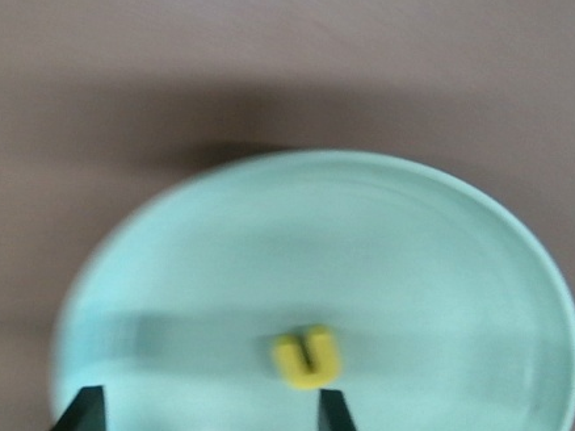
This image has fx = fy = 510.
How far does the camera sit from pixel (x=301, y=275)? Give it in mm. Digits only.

201

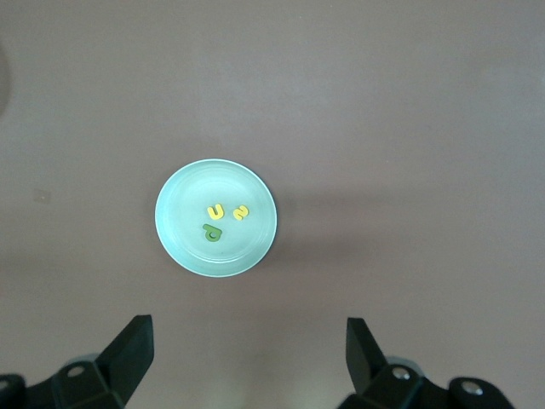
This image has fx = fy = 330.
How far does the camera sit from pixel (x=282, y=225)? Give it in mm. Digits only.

560

